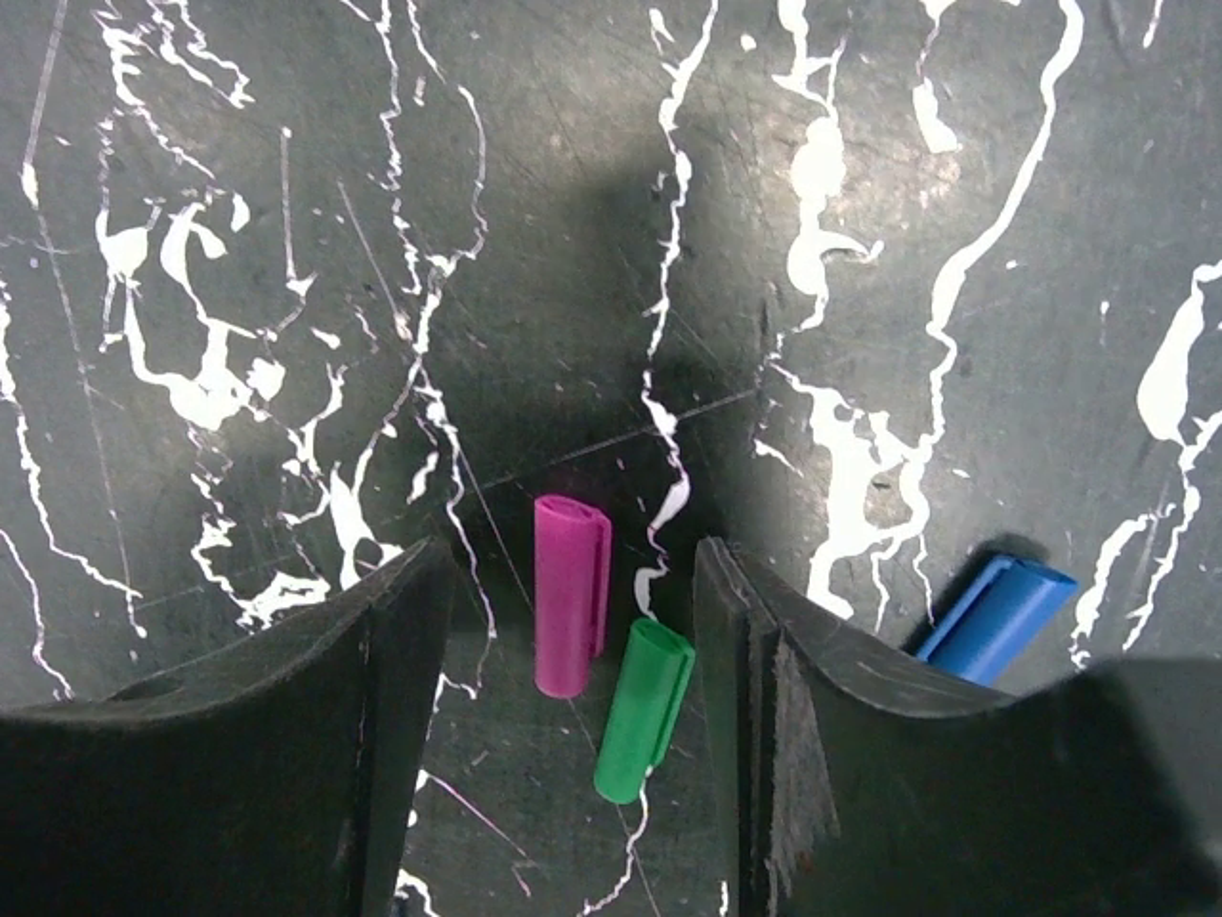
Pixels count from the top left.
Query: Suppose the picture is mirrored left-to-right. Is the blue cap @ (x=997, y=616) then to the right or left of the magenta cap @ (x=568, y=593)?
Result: left
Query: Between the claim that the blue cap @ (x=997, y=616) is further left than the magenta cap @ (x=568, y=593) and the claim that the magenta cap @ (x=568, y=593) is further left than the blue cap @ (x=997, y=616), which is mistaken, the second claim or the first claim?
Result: the first claim
